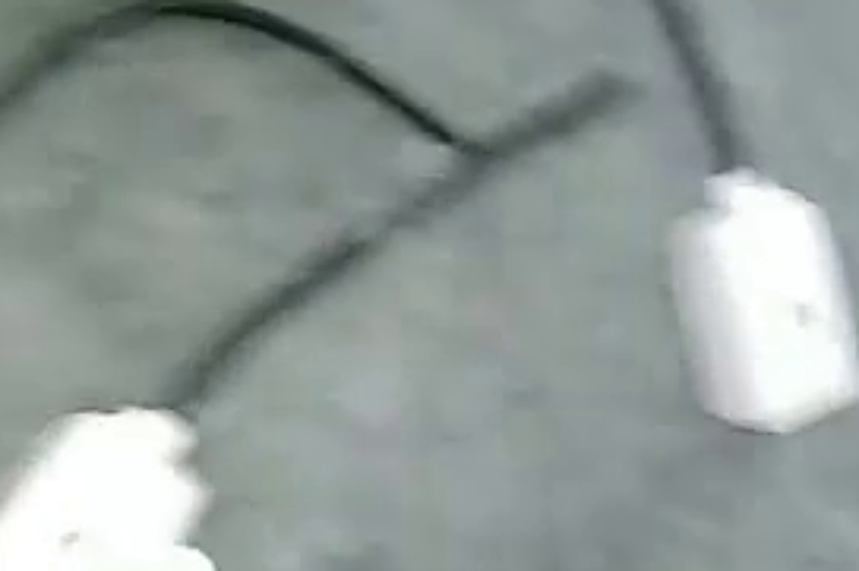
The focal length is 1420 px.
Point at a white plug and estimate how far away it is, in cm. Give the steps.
Position in the image: (756, 272)
Opposite edges: (732, 170), (791, 429)
Span in the image = √((791 - 732)² + (429 - 170)²) = 266 px
Real span ≈ 6.7 cm
Distance from the camera = focal length · real span / span in the image = 1420 · 6.7 / 266 = 35.8 cm
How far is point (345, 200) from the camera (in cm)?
31.4
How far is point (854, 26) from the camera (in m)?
0.36
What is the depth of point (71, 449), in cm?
29.2
